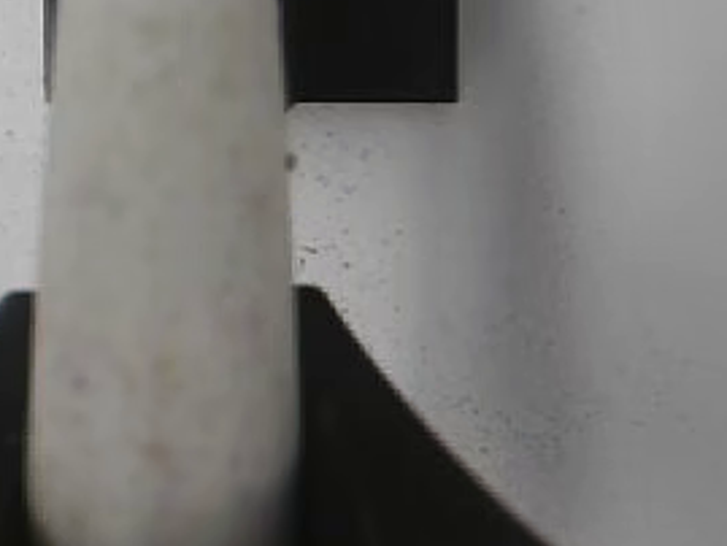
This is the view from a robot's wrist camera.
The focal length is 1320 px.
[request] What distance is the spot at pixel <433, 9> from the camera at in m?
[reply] Approximately 0.248 metres.
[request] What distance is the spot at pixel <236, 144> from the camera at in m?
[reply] Approximately 0.093 metres.
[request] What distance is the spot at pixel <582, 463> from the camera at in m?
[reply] Approximately 0.267 metres.
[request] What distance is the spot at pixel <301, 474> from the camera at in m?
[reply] Approximately 0.094 metres.
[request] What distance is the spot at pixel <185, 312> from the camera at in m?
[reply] Approximately 0.088 metres.
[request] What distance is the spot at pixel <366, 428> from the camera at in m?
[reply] Approximately 0.095 metres.
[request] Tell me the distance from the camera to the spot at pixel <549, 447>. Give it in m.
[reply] Approximately 0.267 metres.
